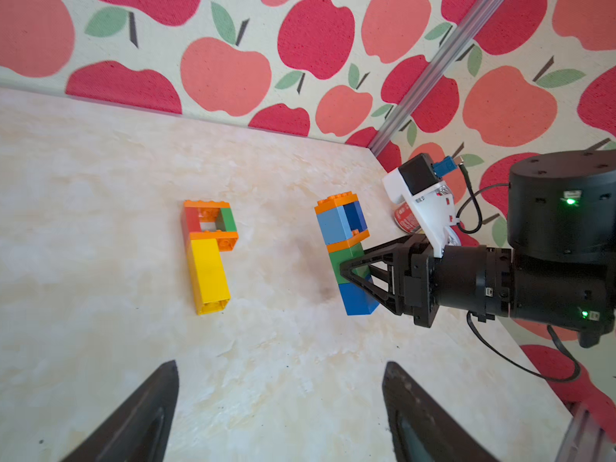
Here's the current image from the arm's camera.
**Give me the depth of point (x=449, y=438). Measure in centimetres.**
6.6 cm

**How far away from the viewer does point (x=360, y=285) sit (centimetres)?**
29.7 cm

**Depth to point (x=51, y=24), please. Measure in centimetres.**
31.2 cm

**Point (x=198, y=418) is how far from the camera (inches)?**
9.2 in

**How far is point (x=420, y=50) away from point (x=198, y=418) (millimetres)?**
851 mm

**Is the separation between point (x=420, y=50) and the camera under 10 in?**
no

